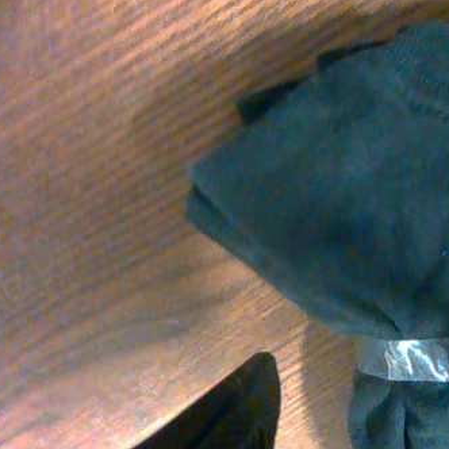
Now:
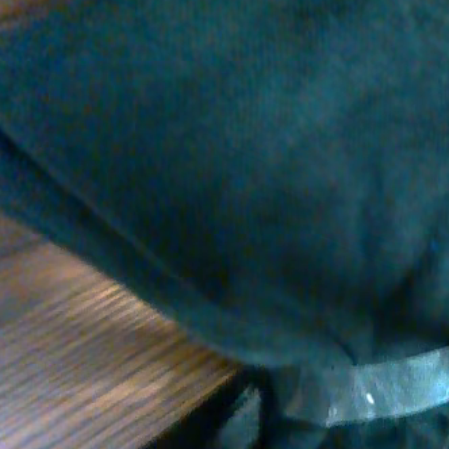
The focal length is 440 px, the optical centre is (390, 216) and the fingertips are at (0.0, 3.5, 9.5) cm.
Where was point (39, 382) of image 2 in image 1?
[247, 335]
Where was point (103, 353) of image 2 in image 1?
[279, 321]
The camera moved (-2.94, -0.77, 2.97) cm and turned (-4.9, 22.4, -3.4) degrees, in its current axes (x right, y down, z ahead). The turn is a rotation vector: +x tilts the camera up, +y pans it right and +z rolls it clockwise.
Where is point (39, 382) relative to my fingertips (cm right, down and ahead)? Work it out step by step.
Same point in image 1: (247, 335)
Lens distortion: small
Corrected for the turn = (247, 335) rotated by (4.9, -22.4, 3.4) degrees = (14, 303)
Parallax in y = 303 − 382 = -79 px
Pixels from centre = 303 − 216 = 87 px
Depth = (focal length × move down − pixels from centre × move ahead) / parallax = (440 × (-0.77) − 87 × 2.97) / (-79) = (-338.8 − 258.39) / (-79) = -597.19 / (-79) = 7.6 cm
Right of the camera = (x − centre x) × depth / focal length = (39 − 390) × 7.6 / 440 = -6.1 cm
Down from the camera = (y − centre y) × depth / focal length = (382 − 216) × 7.6 / 440 = 2.9 cm
Offset = (right, down, depth) − fingertips = (-6.1, 2.9, 7.6) − (0.0, 3.5, 9.5) = (-6.1, -0.6, -1.9) cm
Is that point where the fingertips would close? no
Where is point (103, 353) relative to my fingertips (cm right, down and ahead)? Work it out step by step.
Same point in image 1: (279, 321)
Lens distortion: small
Corrected for the turn = (279, 321) rotated by (4.9, -22.4, 3.4) degrees = (61, 285)
Parallax in y = 285 − 353 = -68 px
Pixels from centre = 285 − 216 = 69 px
Depth = (focal length × move down − pixels from centre × move ahead) / parallax = (440 × (-0.77) − 69 × 2.97) / (-68) = (-338.8 − 204.93) / (-68) = -543.73 / (-68) = 8.0 cm
Right of the camera = (x − centre x) × depth / focal length = (103 − 390) × 8.0 / 440 = -5.2 cm
Down from the camera = (y − centre y) × depth / focal length = (353 − 216) × 8.0 / 440 = 2.5 cm
Offset = (right, down, depth) − fingertips = (-5.2, 2.5, 8.0) − (0.0, 3.5, 9.5) = (-5.2, -1.0, -1.5) cm
Is that point where the fingertips would close? no
